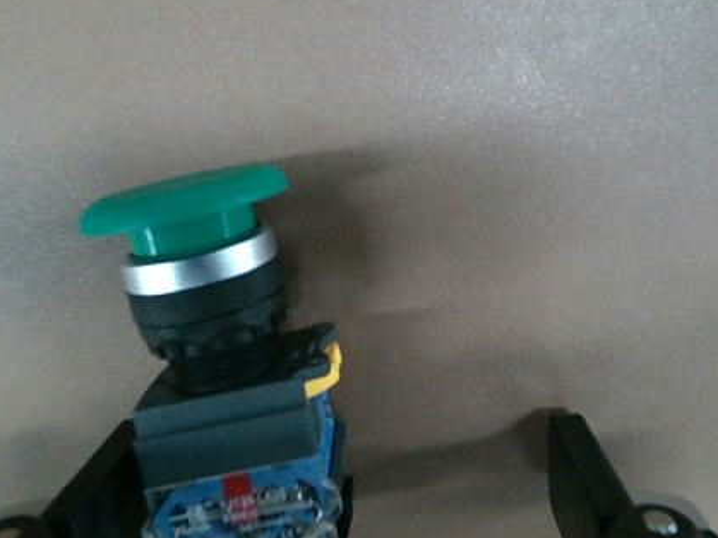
Aligning the claw with the green-capped button in the gripper's own frame takes 3.0 centimeters left and 5.8 centimeters up.
From the viewpoint of this photo, the green-capped button is 12.5 centimeters away.
